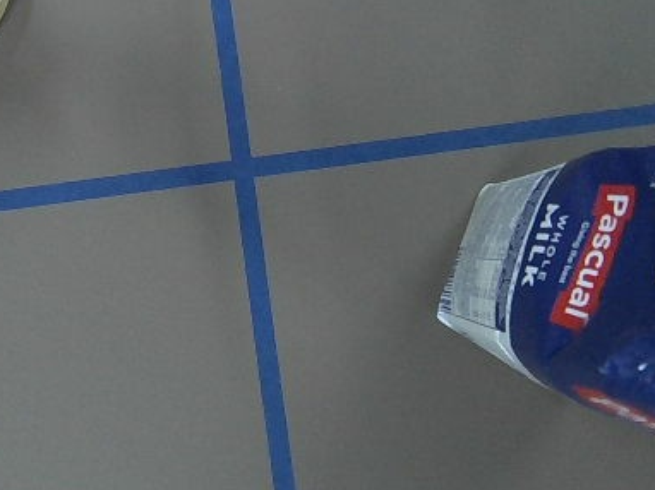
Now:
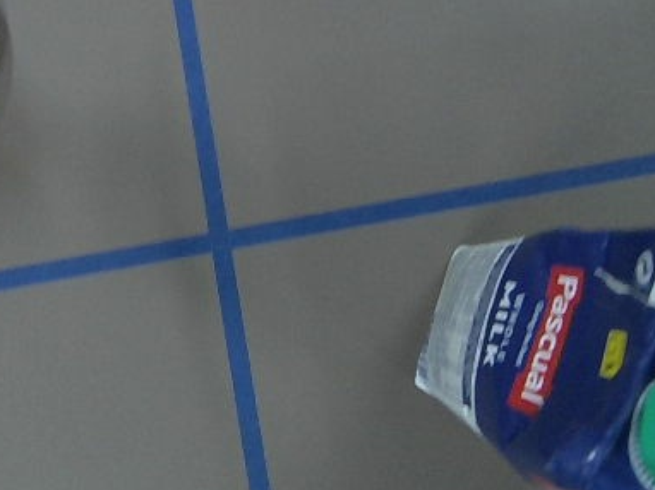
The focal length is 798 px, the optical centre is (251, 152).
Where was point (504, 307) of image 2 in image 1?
[546, 228]
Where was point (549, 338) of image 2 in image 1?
[596, 254]
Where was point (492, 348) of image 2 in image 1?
[532, 269]
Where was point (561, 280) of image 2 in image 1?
[610, 198]
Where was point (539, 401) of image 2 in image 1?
[584, 317]
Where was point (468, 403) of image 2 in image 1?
[502, 327]
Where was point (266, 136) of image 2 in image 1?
[293, 65]
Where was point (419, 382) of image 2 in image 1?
[441, 316]
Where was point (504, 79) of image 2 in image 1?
[538, 16]
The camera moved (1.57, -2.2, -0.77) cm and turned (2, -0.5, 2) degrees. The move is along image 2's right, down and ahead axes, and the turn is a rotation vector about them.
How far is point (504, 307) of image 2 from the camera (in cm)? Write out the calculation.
In image 1: (546, 228)
Lens distortion: small
With the camera's turn undone = (546, 228) rotated by (-2, 0.5, -2) degrees = (558, 246)
Disparity in y = 246 - 307 = -61 px
Pixels from centre = 246 - 152 = 94 px
Depth = (focal length * move down - pixels from centre * move ahead) / disparity = (798 * (-2.2) - 94 * (-0.77)) / (-61) = (-1755.6 - (-72.38)) / (-61) = -1683.22 / (-61) = 27.6 cm
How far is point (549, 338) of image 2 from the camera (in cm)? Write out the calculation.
In image 1: (596, 254)
Lens distortion: small
With the camera's turn undone = (596, 254) rotated by (-2, 0.5, -2) degrees = (610, 271)
Disparity in y = 271 - 338 = -67 px
Pixels from centre = 271 - 152 = 119 px
Depth = (focal length * move down - pixels from centre * move ahead) / disparity = (798 * (-2.2) - 119 * (-0.77)) / (-67) = (-1755.6 - (-91.63)) / (-67) = -1663.97 / (-67) = 24.8 cm
